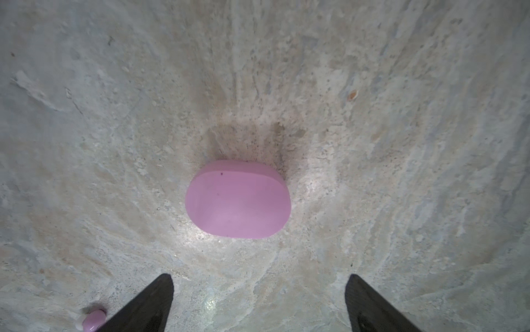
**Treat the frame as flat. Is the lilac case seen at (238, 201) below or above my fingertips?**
above

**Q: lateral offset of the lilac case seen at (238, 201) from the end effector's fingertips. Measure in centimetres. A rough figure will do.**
1 cm left

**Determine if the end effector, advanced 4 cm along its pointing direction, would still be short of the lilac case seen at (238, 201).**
nope

